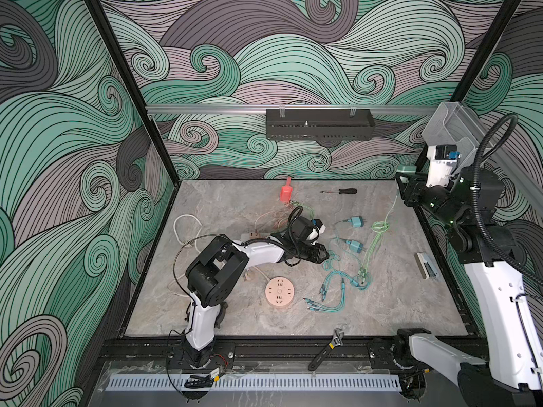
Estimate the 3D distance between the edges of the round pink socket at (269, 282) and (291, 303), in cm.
10.5
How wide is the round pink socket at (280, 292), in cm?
10.4
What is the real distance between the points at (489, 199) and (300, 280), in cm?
63.6
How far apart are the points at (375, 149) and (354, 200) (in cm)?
25.5
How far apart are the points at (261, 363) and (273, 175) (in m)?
0.805
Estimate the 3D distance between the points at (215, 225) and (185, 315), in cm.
37.5
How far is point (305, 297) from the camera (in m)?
0.864
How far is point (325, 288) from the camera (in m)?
0.892
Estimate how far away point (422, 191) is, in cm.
55.2
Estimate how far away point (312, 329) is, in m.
0.802
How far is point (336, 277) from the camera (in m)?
0.918
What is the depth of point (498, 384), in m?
0.372
